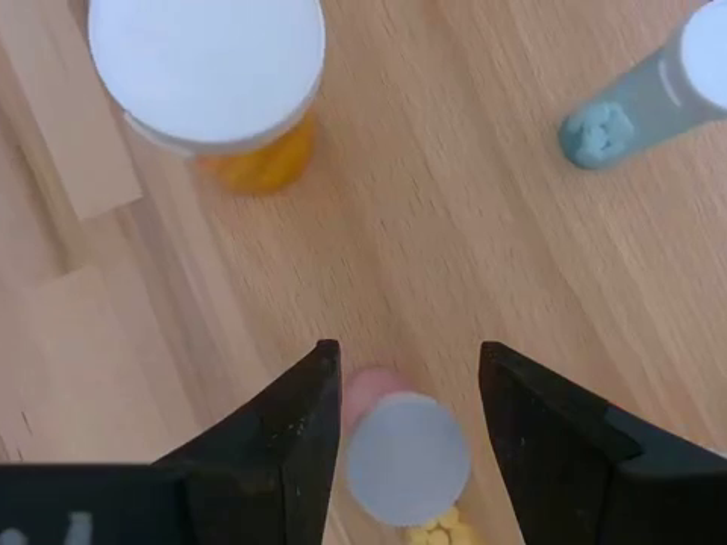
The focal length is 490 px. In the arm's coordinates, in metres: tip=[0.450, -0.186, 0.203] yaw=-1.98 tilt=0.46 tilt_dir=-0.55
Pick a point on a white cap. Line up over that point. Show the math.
White cap: at (211, 62)
Going straight down, the gripper lands at: (393, 345)
Error right in the picture ≈ -0.042 m
Error up in the picture ≈ 0.057 m
Picture right, in the arm's axes = (cos(yaw), sin(yaw)) = (cos(-1.98), sin(-1.98)) = (-0.398, -0.917)
Picture up, in the arm's axes = (-sin(yaw), cos(yaw)) = (0.917, -0.398)
Move = error right · picture right + error up · picture up = -0.042 · (-0.398, -0.917) + 0.057 · (0.917, -0.398) = (0.069, 0.016) m
Goal = tip + move = (0.450, -0.186) + (0.069, 0.016) = (0.519, -0.170) m
Distance to move = √(0.069² + 0.016²) = 0.071 m
Lined up before the move (within 0.02 m)? 0.071 ≥ 0.02, so no
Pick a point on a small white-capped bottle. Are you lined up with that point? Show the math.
Small white-capped bottle: at (712, 74)
Going straight down, the gripper lands at: (393, 345)
Error right in the picture ≈ 0.065 m
Error up in the picture ≈ 0.063 m
Picture right, in the arm's axes = (cos(yaw), sin(yaw)) = (cos(-1.98), sin(-1.98)) = (-0.398, -0.917)
Picture up, in the arm's axes = (-sin(yaw), cos(yaw)) = (0.917, -0.398)
Move = error right · picture right + error up · picture up = 0.065 · (-0.398, -0.917) + 0.063 · (0.917, -0.398) = (0.032, -0.085) m
Goal = tip + move = (0.450, -0.186) + (0.032, -0.085) = (0.482, -0.271) m
Distance to move = √(0.032² + (-0.085)²) = 0.091 m
Lined up (within 0.02 m)? 0.091 ≥ 0.02, so no
